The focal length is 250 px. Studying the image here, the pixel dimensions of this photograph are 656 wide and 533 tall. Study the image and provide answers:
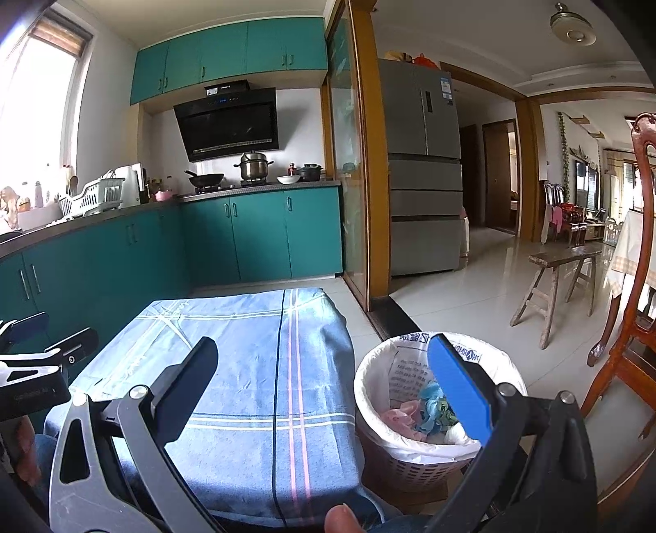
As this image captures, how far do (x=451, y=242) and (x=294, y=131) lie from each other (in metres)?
1.758

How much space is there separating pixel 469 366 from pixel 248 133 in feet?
7.746

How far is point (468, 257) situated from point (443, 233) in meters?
0.767

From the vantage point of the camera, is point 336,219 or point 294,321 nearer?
point 294,321

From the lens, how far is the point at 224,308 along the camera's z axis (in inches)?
23.07

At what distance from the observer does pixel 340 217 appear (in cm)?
195.7

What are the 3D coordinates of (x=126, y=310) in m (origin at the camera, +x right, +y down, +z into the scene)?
(-0.974, 0.221, 0.937)

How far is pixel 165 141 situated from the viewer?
191.2 cm

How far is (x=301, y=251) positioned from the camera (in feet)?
6.510

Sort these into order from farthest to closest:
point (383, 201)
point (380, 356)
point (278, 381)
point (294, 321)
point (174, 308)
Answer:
point (383, 201)
point (174, 308)
point (294, 321)
point (380, 356)
point (278, 381)

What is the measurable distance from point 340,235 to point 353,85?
1145 millimetres

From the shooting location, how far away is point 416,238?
1903mm

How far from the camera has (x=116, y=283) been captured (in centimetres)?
88.6

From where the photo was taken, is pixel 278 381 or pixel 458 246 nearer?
pixel 278 381

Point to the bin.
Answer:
[371,394]

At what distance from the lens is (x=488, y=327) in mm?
1194

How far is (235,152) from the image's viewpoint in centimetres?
207.3

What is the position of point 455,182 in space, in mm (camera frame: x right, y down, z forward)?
(1079, -693, 1813)
